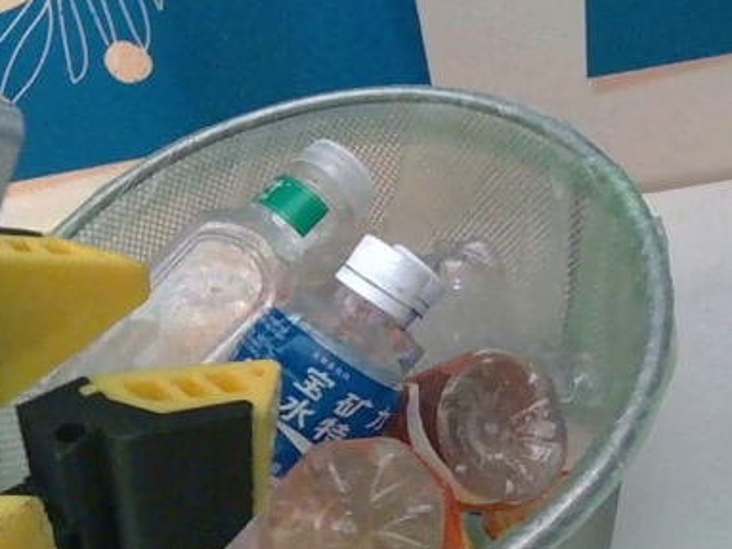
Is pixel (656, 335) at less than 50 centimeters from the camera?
Yes
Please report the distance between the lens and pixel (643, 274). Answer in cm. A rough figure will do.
Depth: 25 centimeters.
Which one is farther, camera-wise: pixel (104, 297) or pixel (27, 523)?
Farther: pixel (104, 297)
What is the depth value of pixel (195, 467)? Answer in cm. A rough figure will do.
Pixel (195, 467) sits about 17 centimeters away.
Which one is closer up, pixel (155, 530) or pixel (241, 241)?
The closer one is pixel (155, 530).
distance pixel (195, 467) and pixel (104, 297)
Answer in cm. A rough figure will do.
10 centimeters
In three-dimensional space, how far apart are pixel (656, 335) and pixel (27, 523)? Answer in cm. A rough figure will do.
About 19 centimeters apart.
